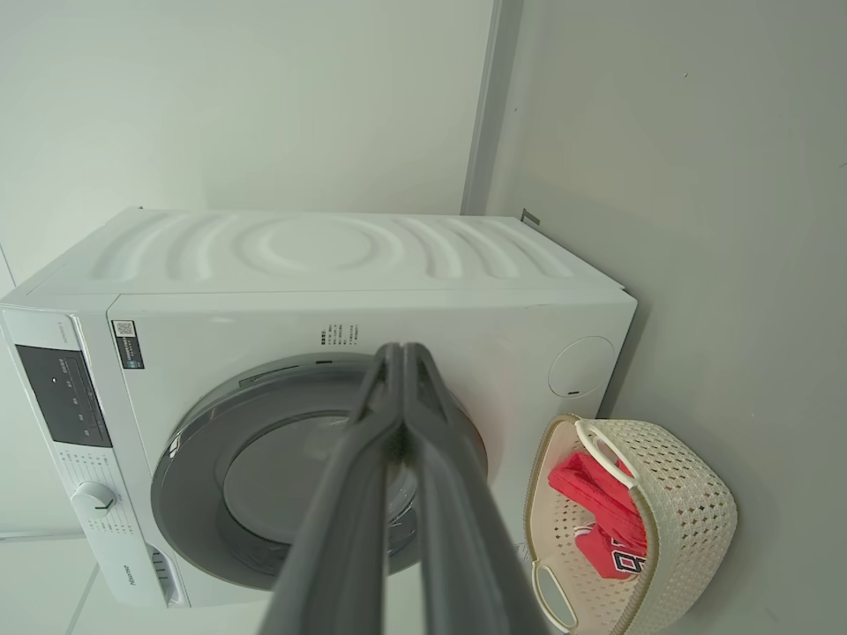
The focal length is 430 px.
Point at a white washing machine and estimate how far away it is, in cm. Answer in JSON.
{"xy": [197, 332], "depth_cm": 52.2}
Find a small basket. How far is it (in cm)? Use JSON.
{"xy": [683, 499], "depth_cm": 43.7}
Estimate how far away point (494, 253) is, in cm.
69.1
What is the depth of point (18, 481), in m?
1.250
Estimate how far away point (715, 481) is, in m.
0.465
